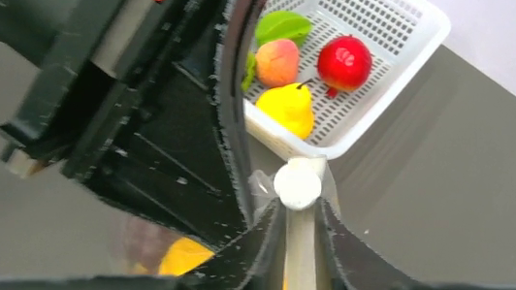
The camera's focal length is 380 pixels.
Q: In this wrist-cam shot, is the yellow pear seen at x=286, y=104 right of the fingers? Return a boolean.
A: false
Q: sideways offset the red apple seen at x=344, y=60 vs gripper
In inches, please. Roughly is fine. Spell it out.
A: right two inches
Q: Project the fingertip-to-yellow pear seen at x=286, y=104 vector onto the approach axis: how long is it in inches? Roughly is fine. Spell it out.
A: ten inches
